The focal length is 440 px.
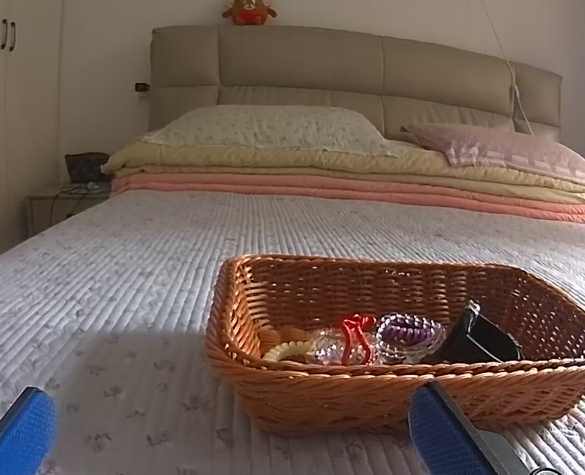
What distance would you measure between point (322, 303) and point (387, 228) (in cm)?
51.5

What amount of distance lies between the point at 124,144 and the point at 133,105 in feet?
0.615

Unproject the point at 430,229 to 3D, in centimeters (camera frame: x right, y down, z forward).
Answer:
(28.5, -1.9, 88.1)

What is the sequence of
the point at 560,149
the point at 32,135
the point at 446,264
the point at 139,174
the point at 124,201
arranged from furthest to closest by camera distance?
the point at 32,135 > the point at 560,149 > the point at 139,174 > the point at 124,201 > the point at 446,264

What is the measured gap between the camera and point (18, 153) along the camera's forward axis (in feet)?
4.971

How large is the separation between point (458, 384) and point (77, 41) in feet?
7.018

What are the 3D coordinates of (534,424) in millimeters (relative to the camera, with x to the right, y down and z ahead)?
(173, 124, 255)

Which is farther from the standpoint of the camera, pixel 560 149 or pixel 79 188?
pixel 79 188

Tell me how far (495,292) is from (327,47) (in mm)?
1538

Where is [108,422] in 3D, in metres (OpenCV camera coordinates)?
(-0.108, 0.110, 0.231)

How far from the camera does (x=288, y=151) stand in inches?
47.46

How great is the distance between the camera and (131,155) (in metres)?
1.167

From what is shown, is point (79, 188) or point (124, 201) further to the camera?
point (79, 188)

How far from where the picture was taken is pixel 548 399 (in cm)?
23.3

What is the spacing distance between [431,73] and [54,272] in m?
1.690

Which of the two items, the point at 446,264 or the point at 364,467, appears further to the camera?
the point at 446,264

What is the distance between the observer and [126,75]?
1.815 meters

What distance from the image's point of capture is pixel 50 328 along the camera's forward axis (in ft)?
1.105

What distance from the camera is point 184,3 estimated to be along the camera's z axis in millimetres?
1754

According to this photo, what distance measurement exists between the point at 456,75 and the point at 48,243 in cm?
171.7

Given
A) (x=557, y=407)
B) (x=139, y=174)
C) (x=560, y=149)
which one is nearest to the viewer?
(x=557, y=407)

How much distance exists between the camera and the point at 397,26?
5.956 ft

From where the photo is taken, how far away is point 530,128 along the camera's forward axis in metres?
1.761
